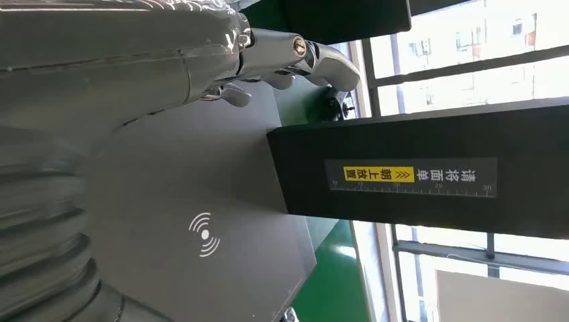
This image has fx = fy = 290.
the spot at pixel [119, 151] camera distance:
261 millimeters
